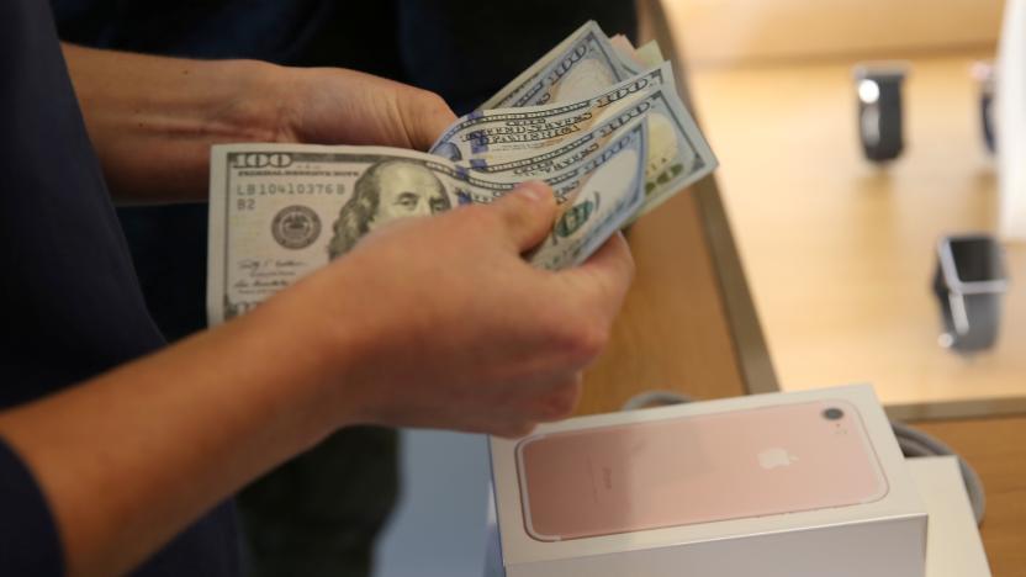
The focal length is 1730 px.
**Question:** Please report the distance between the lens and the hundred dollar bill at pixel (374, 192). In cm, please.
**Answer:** Depth: 58.1 centimeters.

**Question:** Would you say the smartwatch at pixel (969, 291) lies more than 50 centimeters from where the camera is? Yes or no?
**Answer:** Yes

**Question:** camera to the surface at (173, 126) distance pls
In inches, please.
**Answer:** About 23.8 inches from the camera.

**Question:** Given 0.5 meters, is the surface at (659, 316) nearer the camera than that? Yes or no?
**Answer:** No

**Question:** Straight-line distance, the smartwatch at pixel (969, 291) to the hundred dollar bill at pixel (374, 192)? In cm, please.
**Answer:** Roughly 35.5 centimeters in a straight line.

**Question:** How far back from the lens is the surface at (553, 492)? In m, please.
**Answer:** 0.565 meters or so.

